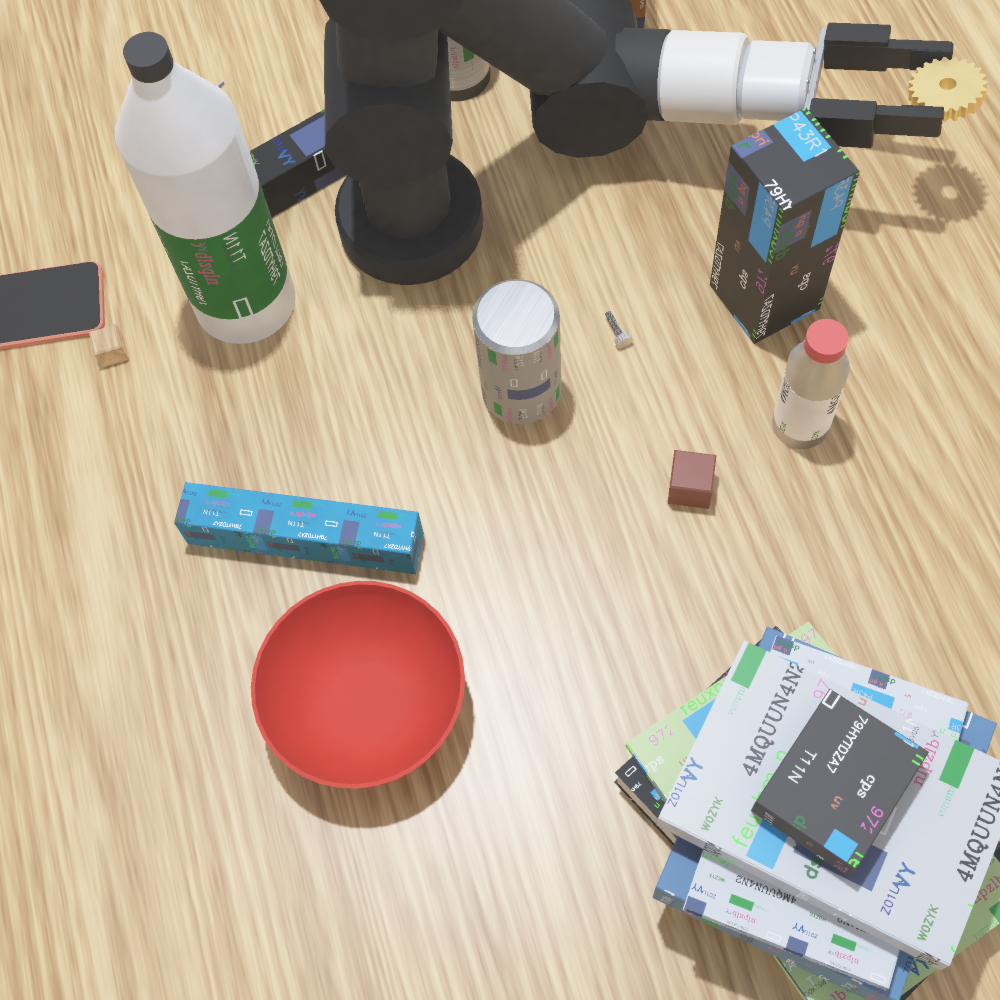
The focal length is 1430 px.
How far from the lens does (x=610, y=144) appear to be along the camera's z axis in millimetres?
1220

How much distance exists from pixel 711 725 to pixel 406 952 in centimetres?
27.5

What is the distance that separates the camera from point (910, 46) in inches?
45.01

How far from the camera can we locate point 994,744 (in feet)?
3.42

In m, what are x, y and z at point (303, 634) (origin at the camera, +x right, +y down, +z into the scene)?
(-0.148, 0.101, 1.072)

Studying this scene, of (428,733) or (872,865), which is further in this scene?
(428,733)

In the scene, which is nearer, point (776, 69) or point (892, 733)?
point (892, 733)

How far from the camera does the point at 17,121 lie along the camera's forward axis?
1.32 meters

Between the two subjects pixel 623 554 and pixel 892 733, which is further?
pixel 623 554

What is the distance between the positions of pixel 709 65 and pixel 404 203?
26.9cm

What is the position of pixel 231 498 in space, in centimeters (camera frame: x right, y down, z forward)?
(-20.8, -0.1, 110.6)

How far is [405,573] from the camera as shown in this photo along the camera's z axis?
112.1 centimetres

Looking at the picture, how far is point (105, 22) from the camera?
1369 millimetres

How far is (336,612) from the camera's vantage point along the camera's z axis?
1077mm

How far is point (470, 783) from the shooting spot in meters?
1.05

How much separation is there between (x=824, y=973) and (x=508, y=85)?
816mm

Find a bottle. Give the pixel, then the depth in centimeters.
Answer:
(812, 386), 105.8 centimeters

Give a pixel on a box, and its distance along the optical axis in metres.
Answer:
(781, 223), 1.032 metres

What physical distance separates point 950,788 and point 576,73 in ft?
2.02
